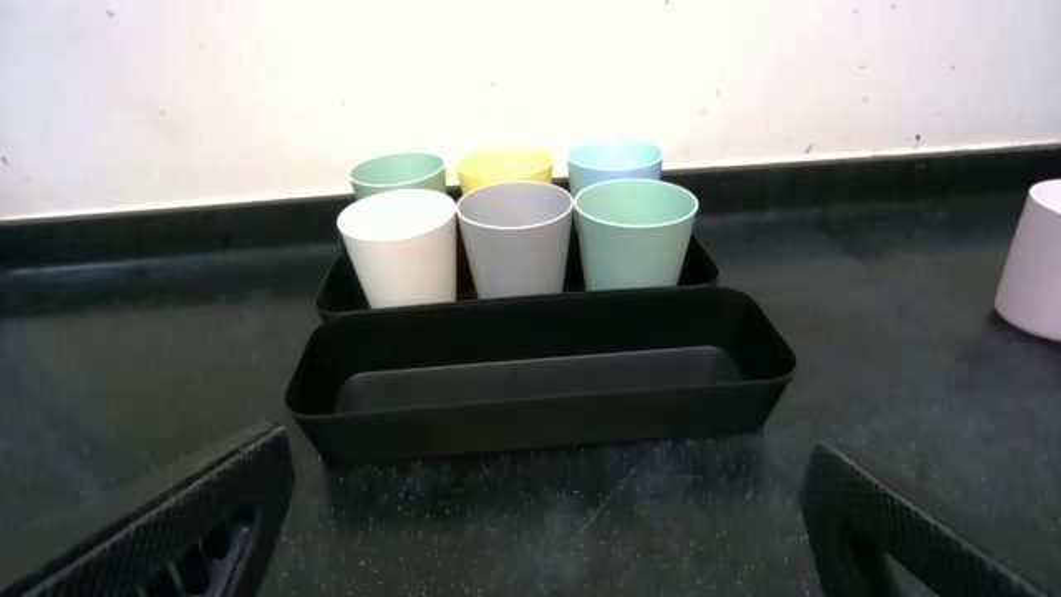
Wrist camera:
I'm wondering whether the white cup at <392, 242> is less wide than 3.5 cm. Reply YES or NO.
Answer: NO
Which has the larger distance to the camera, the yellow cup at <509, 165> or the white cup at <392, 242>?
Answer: yellow cup
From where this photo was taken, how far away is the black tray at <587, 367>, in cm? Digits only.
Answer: 35.5
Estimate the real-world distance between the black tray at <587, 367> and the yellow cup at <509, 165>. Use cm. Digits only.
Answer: 21.0
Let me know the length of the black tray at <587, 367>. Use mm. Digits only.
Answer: 280
